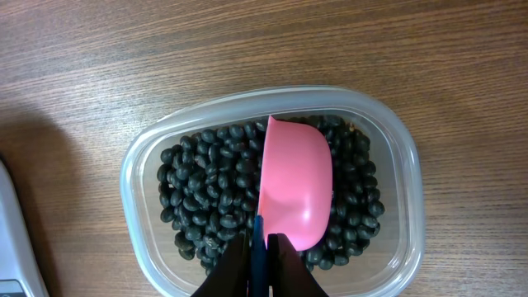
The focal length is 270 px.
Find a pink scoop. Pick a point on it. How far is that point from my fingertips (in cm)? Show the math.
Where the fingertips would meet: at (260, 246), depth ≈ 9.5 cm
Pink scoop: at (295, 180), depth ≈ 13.2 cm
Forward = object depth − fingertip depth = 13.2 − 9.5 = 3.7 cm
Right of the fingertips ≈ 1.7 cm
Down from the fingertips ≈ -1.9 cm
Total distance = √(forward² + right² + down²) = √(3.7² + 1.7² + (-1.9)²) = 4.5 cm
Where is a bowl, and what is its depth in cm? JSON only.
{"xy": [393, 151], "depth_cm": 12.9}
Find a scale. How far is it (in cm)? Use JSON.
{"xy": [21, 279], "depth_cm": 25.2}
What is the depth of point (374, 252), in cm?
20.7
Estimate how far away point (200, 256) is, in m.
0.171
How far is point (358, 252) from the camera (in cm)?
16.2
